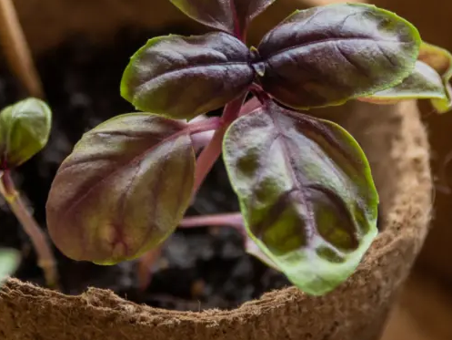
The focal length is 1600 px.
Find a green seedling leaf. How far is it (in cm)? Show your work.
Location: (303, 195)
Endpoints: (258, 109), (346, 279)
Span in pixels = sqrt((346 - 258)^2 + (279 - 109)^2) = 191 px
True span: about 2.1 cm
Distance = focal length * true span / span in pixels = 1600 * 2.1 / 191 = 17.6 cm
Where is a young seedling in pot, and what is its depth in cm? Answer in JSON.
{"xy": [253, 102], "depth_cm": 19.4}
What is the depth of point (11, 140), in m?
0.203
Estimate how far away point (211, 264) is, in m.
0.229
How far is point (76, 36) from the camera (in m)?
0.259
